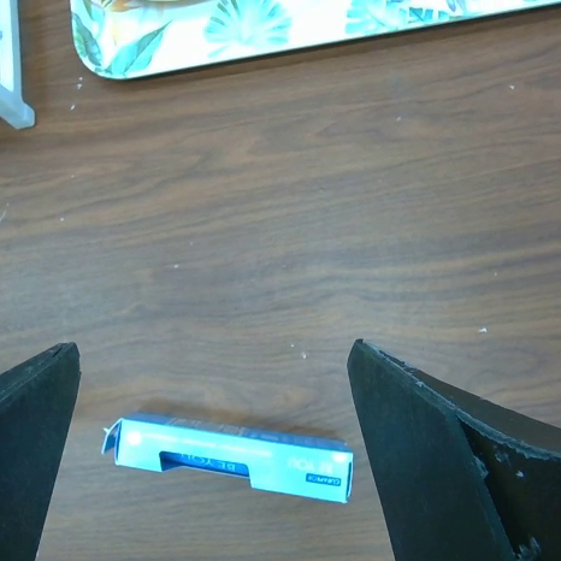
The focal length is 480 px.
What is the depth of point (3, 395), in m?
0.100
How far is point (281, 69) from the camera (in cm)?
37.9
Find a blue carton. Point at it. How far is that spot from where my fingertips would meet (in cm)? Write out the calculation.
Where the fingertips would meet: at (212, 353), depth ~ 14.9 cm
Blue carton: at (281, 462), depth ~ 31.3 cm
Forward = object depth - fingertip depth = 31.3 - 14.9 = 16.4 cm
Right of the fingertips ~ 4.4 cm
Down from the fingertips ~ 9.2 cm
Total distance = sqrt(forward**2 + right**2 + down**2) = sqrt(16.4**2 + 4.4**2 + 9.2**2) = 19.3 cm
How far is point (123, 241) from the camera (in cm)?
38.3
